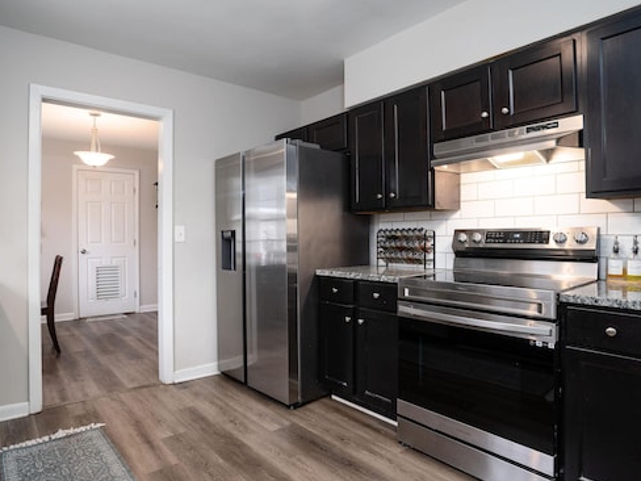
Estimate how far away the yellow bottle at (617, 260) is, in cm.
206.8
